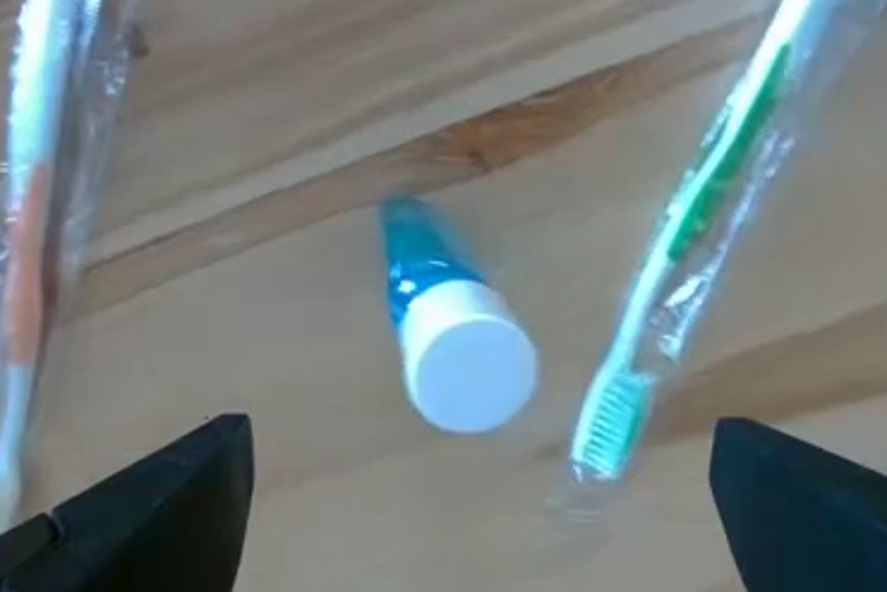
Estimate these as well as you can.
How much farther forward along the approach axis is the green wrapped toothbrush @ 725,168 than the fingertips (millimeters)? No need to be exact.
110 millimetres

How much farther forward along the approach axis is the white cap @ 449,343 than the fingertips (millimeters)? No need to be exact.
25 millimetres

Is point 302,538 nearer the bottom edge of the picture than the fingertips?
yes

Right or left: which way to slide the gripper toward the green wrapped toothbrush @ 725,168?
right

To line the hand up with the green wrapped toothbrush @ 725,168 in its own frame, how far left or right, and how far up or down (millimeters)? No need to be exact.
74 millimetres right; 23 millimetres up

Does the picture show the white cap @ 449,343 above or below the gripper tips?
above

